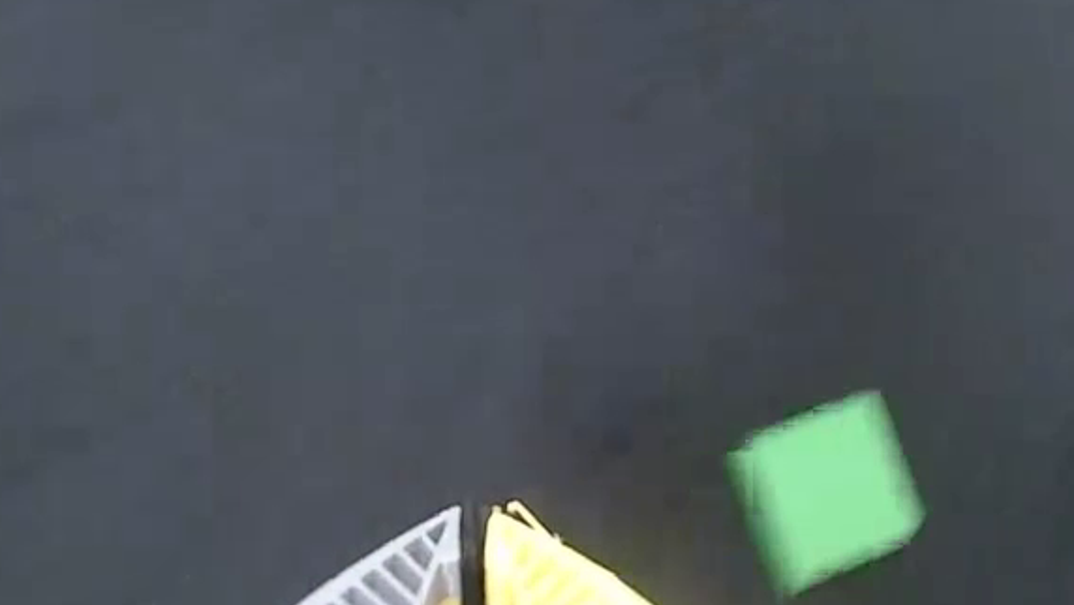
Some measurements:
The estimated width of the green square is 4.0 centimeters.
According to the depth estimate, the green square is 19.3 centimeters from the camera.
